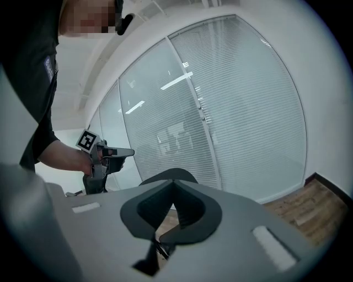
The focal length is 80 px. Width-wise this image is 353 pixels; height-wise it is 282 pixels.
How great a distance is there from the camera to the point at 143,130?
1061mm

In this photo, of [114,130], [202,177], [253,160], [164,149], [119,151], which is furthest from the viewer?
[114,130]

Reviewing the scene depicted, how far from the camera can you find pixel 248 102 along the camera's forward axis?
0.55 meters

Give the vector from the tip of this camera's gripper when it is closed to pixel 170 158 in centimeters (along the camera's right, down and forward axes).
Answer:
(-6.8, 17.1, 85.2)

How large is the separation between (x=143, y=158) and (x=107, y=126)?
1.21 metres

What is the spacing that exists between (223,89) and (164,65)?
748mm

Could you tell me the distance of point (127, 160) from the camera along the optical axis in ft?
4.34

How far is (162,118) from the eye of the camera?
91.9 cm

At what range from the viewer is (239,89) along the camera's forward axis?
1.864ft

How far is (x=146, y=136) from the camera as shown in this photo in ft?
3.44

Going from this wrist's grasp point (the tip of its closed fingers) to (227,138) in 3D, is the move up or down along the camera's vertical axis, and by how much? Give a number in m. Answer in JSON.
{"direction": "up", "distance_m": 0.064}

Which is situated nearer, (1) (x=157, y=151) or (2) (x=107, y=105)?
(1) (x=157, y=151)

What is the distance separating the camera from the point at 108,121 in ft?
4.71

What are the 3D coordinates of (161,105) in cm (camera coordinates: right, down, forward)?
(-16.6, -38.5, 90.1)

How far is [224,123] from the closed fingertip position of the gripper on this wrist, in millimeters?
738

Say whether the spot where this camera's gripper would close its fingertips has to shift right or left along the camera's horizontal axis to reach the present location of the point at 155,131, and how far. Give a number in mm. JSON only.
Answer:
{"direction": "left", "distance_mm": 250}

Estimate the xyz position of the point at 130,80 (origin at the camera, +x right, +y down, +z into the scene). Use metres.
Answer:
(-0.724, -0.931, 1.049)

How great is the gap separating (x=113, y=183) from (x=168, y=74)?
2.89 m

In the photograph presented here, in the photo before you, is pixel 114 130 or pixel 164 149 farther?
pixel 114 130

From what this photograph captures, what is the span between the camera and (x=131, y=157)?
1257mm

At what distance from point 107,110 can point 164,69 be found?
145.5 centimetres

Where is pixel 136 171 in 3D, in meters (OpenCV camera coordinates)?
(-0.662, 0.535, 1.273)

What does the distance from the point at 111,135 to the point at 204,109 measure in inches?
68.73

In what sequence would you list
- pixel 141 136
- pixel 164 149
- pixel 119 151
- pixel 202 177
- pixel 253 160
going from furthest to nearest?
pixel 141 136 > pixel 164 149 > pixel 202 177 > pixel 253 160 > pixel 119 151

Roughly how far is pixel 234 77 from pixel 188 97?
475mm

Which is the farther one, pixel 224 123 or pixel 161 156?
pixel 161 156

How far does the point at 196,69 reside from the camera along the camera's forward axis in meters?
0.69
